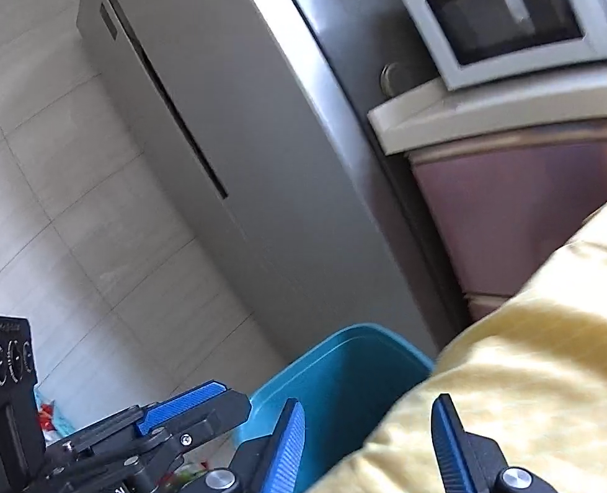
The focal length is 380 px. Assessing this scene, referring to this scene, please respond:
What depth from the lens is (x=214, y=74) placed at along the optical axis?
0.73 metres

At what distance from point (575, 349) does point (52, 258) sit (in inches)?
55.67

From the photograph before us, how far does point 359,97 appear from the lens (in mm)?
653

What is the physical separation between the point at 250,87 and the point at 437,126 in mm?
349

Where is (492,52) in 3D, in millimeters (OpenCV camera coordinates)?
(331, -386, 591)

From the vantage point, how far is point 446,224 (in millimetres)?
668

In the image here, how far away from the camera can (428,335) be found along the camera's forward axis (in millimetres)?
753

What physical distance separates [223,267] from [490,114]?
109.8 cm

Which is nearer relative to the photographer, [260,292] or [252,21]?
[252,21]

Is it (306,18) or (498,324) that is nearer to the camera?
(498,324)

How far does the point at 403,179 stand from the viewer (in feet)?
2.28

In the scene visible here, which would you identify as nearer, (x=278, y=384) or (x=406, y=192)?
(x=278, y=384)

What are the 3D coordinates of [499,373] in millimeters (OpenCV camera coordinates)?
(113, 72, 191)

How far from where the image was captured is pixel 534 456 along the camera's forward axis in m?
0.14

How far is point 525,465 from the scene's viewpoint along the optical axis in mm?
135

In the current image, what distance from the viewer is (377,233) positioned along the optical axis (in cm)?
67.9

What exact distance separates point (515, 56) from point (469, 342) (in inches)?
23.17

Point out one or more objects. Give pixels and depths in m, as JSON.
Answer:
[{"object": "grey fridge", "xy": [252, 91], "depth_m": 0.683}]
